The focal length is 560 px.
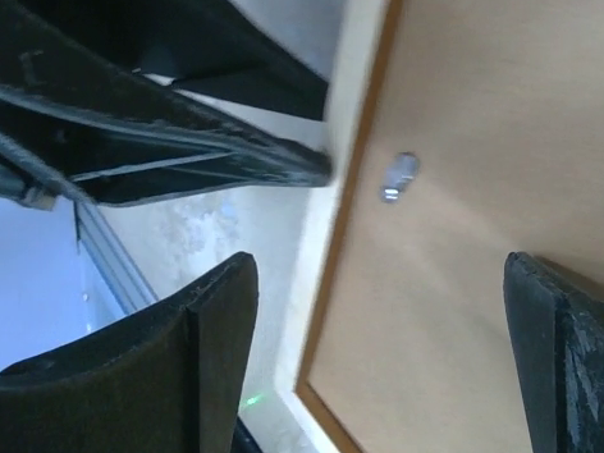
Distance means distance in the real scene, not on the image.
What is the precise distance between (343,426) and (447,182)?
5.36 inches

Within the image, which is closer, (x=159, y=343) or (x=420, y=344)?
(x=159, y=343)

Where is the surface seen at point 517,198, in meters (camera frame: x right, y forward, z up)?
(0.058, 0.144, 0.007)

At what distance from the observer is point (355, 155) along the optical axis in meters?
0.189

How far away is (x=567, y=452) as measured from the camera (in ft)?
0.307

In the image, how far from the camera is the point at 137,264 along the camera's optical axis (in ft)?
1.616

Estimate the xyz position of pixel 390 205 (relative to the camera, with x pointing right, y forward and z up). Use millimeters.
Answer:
(31, 187, 7)

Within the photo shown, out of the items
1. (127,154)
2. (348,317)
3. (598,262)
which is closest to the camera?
(598,262)

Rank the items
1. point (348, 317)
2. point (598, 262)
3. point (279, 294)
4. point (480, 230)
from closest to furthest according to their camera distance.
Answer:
point (598, 262) < point (480, 230) < point (348, 317) < point (279, 294)

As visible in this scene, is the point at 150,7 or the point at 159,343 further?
the point at 150,7

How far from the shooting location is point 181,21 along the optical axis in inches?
6.36

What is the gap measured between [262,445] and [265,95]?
0.254 metres

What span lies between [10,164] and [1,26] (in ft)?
0.204

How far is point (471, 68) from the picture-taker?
146 millimetres

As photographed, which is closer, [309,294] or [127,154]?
[127,154]

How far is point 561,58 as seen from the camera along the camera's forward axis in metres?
0.124

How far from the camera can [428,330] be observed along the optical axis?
0.616 ft

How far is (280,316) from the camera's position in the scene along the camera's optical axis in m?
0.300

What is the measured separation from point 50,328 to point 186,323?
0.628 m

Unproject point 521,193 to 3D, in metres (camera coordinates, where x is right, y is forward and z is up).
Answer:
(0.059, 0.142, 0.009)

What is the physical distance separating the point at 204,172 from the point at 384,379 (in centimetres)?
10.4

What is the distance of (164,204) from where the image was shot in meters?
0.400

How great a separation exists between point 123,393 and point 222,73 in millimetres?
126
